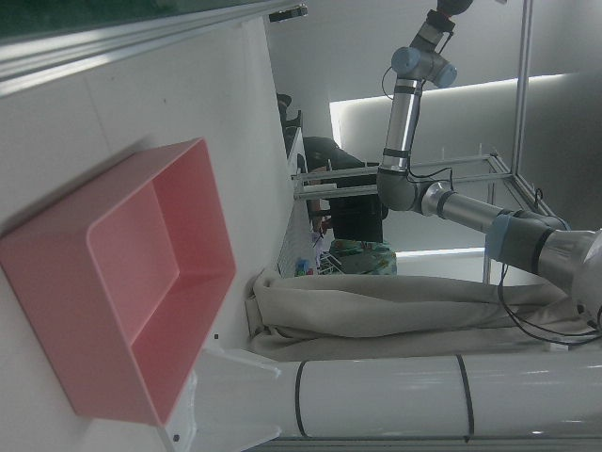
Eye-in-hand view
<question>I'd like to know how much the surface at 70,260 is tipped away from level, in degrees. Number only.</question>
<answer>86</answer>
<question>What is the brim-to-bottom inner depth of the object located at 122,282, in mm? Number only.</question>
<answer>98</answer>
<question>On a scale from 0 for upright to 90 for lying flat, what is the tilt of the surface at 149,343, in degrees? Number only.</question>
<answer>1</answer>
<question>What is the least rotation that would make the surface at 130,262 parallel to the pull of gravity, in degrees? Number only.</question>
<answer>89</answer>
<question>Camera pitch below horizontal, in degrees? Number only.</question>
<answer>9</answer>
